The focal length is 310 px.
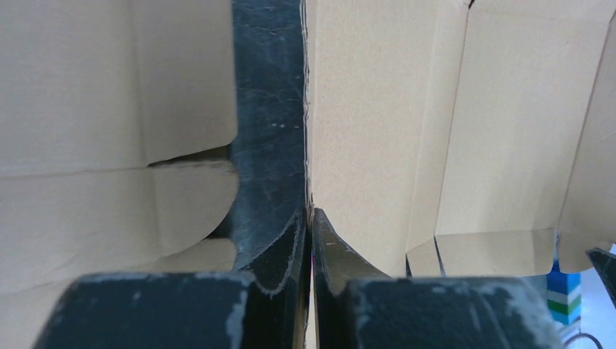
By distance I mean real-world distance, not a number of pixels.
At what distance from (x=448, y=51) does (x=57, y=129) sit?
12.77 inches

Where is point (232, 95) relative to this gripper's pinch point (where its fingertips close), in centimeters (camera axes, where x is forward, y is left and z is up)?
(6.1, 5.2, 7.2)

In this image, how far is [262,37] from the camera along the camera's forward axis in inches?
9.86

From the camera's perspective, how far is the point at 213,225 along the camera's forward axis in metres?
0.206

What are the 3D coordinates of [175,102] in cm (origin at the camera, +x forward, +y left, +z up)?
(19.8, 8.7, 4.6)

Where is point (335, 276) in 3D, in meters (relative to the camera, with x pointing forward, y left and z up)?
(0.074, -0.005, -0.024)

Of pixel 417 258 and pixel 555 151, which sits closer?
pixel 417 258

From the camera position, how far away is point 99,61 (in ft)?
0.587

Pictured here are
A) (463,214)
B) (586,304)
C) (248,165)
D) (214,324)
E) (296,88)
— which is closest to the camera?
(214,324)

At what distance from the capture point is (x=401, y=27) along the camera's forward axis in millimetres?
276

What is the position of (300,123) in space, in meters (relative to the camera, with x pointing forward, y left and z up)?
(0.272, 0.011, 0.045)

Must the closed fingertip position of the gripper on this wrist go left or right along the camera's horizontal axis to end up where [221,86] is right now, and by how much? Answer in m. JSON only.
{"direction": "left", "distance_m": 0.058}

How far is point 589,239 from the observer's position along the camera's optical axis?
1.277 feet

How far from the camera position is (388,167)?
11.96 inches

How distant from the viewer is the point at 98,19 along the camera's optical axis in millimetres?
178

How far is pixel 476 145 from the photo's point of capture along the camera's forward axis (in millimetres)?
353

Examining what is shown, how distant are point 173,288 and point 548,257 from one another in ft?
1.647

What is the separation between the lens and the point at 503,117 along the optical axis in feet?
1.154

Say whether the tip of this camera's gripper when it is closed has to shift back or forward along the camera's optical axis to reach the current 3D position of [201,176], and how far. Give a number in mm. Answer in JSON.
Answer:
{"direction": "forward", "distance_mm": 54}

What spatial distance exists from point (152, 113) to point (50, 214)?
0.253 ft

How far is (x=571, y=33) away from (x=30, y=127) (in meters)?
0.481

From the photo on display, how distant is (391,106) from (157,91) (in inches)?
7.67

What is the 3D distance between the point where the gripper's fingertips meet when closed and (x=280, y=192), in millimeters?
117

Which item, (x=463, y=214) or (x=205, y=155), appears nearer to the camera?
(x=205, y=155)

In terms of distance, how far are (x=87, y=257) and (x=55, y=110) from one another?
83 millimetres

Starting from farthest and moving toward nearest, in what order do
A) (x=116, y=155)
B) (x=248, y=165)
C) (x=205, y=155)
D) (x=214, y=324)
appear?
(x=248, y=165), (x=205, y=155), (x=116, y=155), (x=214, y=324)

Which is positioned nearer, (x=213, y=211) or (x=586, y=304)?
(x=213, y=211)
